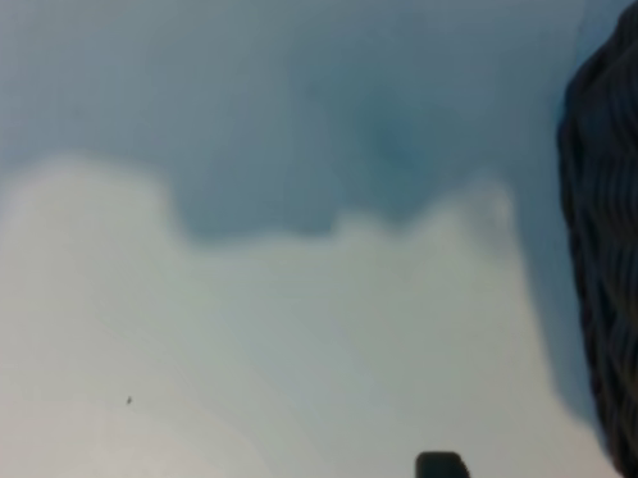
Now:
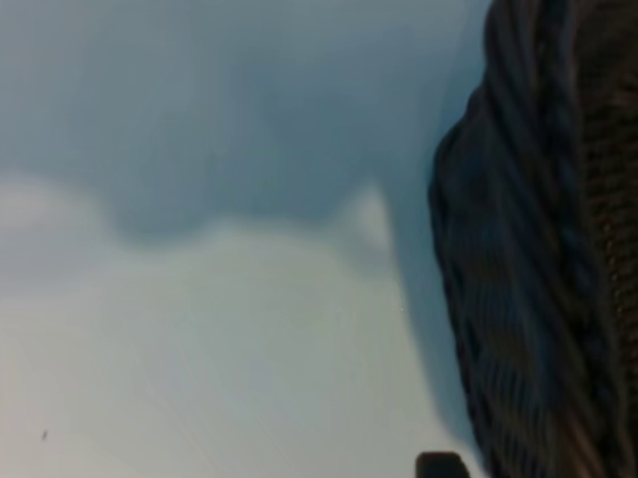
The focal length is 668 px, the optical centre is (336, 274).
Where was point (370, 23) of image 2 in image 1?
out of view
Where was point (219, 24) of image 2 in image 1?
out of view
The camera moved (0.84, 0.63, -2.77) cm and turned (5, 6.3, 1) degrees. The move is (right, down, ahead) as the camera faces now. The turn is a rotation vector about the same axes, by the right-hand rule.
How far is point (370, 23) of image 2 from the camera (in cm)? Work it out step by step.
Match in image 1: out of view, so can't triangulate
Estimated depth ≈ 22.3 cm
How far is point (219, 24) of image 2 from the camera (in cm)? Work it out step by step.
Match in image 1: out of view, so can't triangulate
Estimated depth ≈ 20.9 cm
